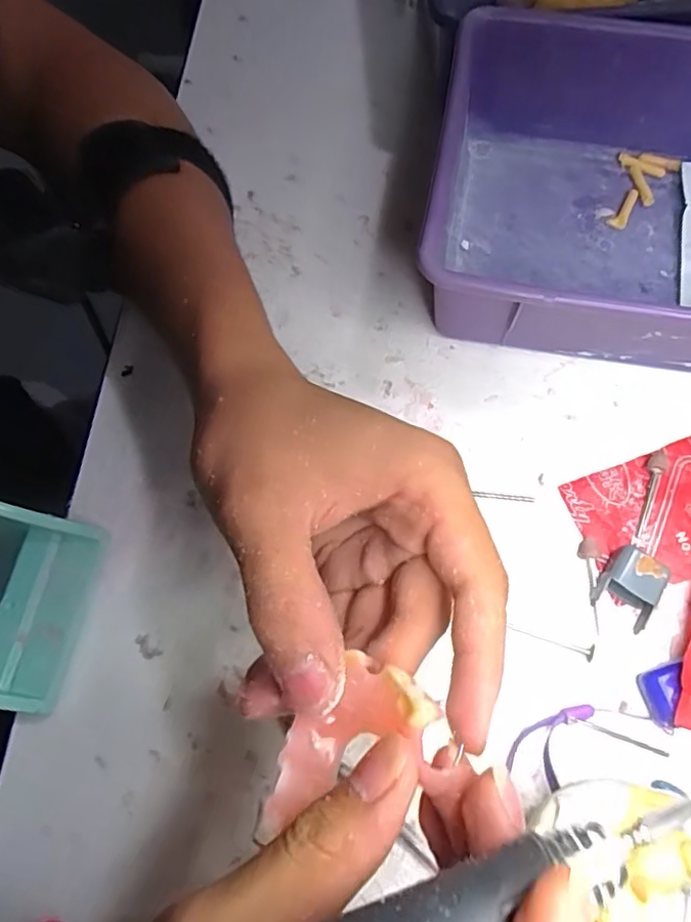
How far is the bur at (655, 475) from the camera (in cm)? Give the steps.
Edges: (662, 449), (631, 542)
Physical span ≈ 4.5 cm
Span in pixels = sqrt((662 - 631)^2 + (542 - 449)^2) = 98 px
Focal length ≈ 610 px
Distance = focal length * physical span / span in pixels = 610 * 4.5 / 98 = 28.0 cm
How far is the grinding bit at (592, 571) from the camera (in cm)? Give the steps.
Edges: (592, 540), (595, 635)
Physical span ≈ 4.1 cm
Span in pixels = sqrt((595 - 592)^2 + (635 - 540)^2) = 95 px
Distance = focal length * physical span / span in pixels = 610 * 4.1 / 95 = 26.3 cm
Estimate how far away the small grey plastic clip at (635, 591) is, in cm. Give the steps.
Edges: (668, 571), (633, 632)
Physical span ≈ 3.0 cm
Span in pixels = sqrt((668 - 633)^2 + (632 - 571)^2) = 70 px
Distance = focal length * physical span / span in pixels = 610 * 3.0 / 70 = 26.1 cm
